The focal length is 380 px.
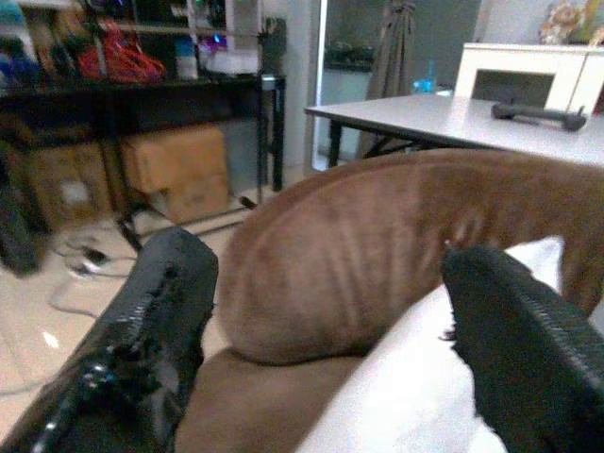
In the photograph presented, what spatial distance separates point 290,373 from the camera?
2.052 feet

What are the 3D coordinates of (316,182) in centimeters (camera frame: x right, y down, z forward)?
(2.5, -7.0, 66.8)

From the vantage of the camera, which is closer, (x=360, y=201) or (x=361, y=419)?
(x=361, y=419)

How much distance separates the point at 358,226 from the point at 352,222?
0.040 feet

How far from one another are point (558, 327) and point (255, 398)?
22.50 inches

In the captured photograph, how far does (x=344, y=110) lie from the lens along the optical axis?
3.345 ft

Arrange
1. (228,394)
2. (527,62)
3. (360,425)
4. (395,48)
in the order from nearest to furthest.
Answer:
(360,425) → (228,394) → (527,62) → (395,48)

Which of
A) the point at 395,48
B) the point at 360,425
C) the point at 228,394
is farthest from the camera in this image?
the point at 395,48

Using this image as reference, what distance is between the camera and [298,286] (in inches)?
24.27

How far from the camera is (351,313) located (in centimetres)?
64.7

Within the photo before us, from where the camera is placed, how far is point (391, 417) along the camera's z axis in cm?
32.3

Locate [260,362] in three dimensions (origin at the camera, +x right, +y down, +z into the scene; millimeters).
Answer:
(-69, 233, 639)

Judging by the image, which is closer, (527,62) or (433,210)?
(433,210)

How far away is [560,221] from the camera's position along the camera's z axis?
0.54 metres

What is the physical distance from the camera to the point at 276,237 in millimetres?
614

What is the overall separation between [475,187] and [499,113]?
0.48 metres

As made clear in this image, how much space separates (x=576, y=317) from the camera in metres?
0.07

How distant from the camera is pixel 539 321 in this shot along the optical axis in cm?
6.8

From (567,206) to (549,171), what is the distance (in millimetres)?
70

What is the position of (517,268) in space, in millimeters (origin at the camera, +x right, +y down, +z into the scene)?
(45, 10, 80)

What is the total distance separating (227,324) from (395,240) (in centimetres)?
30.6

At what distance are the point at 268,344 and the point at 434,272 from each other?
0.29 m
